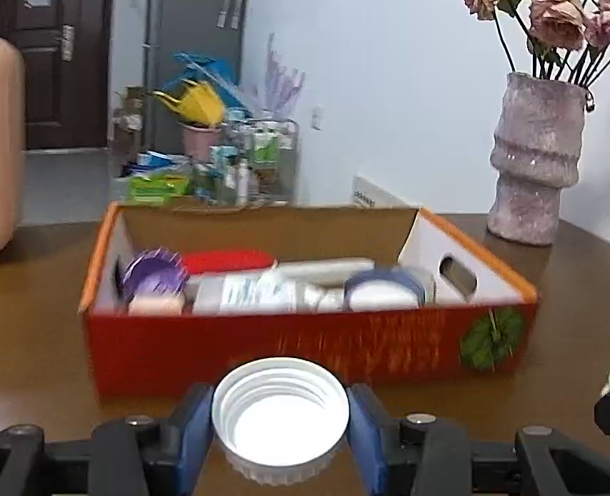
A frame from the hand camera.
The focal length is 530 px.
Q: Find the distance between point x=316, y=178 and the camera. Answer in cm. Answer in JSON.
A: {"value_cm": 200.4}
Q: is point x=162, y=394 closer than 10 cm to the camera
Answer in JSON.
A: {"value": false}
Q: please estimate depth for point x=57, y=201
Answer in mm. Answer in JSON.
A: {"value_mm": 3084}
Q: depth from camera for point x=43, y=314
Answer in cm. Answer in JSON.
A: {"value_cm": 41.3}
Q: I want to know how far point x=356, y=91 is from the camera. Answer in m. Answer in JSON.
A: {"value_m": 1.698}
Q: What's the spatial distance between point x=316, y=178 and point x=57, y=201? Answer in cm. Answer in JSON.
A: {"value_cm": 192.1}
